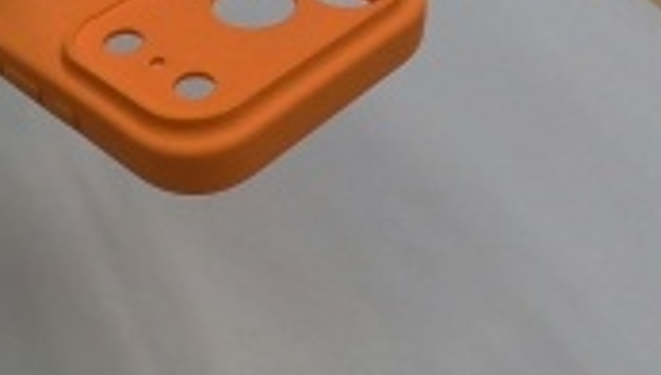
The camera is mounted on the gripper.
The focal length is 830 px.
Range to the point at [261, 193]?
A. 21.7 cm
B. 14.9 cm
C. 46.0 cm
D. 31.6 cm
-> D. 31.6 cm
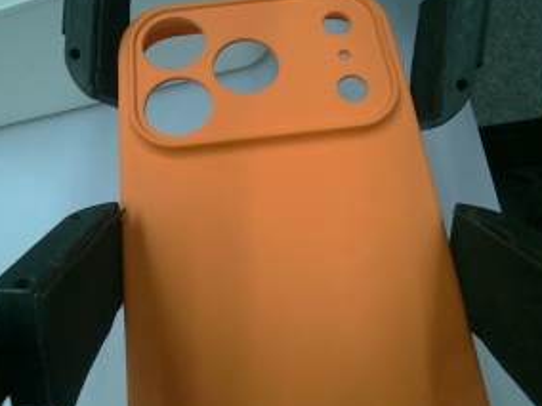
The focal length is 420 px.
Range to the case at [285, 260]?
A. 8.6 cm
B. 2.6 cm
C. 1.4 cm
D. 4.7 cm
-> A. 8.6 cm
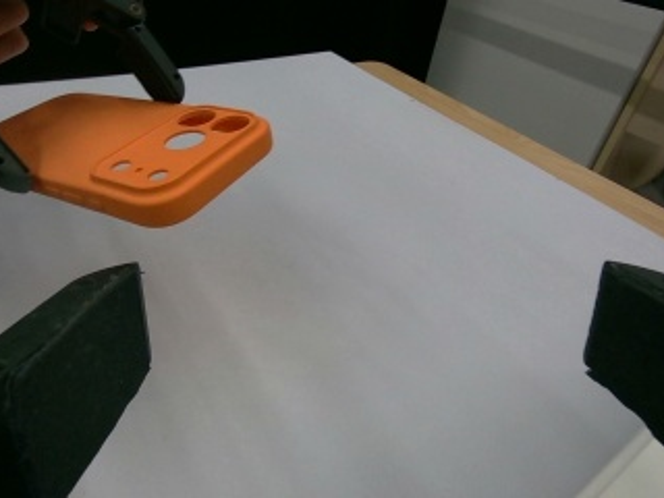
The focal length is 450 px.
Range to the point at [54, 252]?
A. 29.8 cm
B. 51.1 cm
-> A. 29.8 cm
